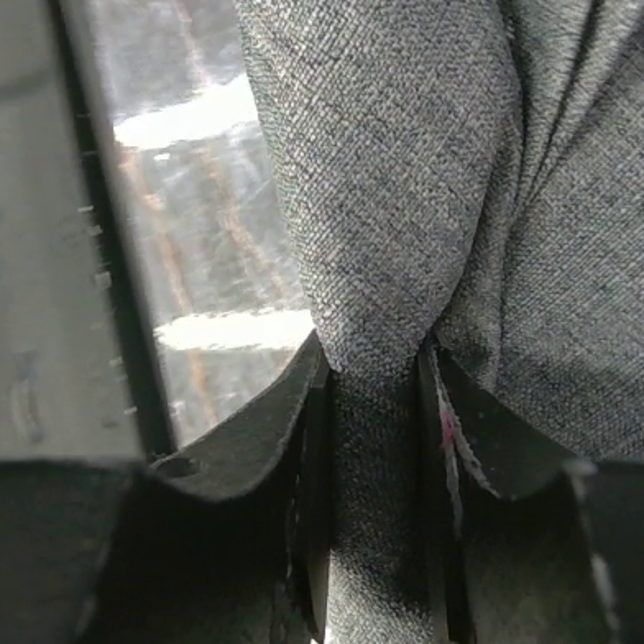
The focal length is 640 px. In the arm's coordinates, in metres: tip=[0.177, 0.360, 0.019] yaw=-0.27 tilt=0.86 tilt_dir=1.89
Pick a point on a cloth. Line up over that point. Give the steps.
Cloth: pixel (584, 109)
Spot straight below the gripper: (393, 342)
Error right in the picture ≈ 0.045 m
Error up in the picture ≈ 0.053 m
Picture right, in the arm's axes = (cos(yaw), sin(yaw)) = (cos(-0.27), sin(-0.27)) = (0.964, -0.267)
Picture up, in the arm's axes = (-sin(yaw), cos(yaw)) = (0.267, 0.964)
Move = error right × picture right + error up × picture up = 0.045 × (0.964, -0.267) + 0.053 × (0.267, 0.964) = (0.058, 0.039) m
Goal = tip + move = (0.177, 0.360) + (0.058, 0.039) = (0.235, 0.399) m
Length of the move = √(0.058² + 0.039²) = 0.070 m
Lined up to begin with (within 0.02 m)? 0.070 ≥ 0.02, so no
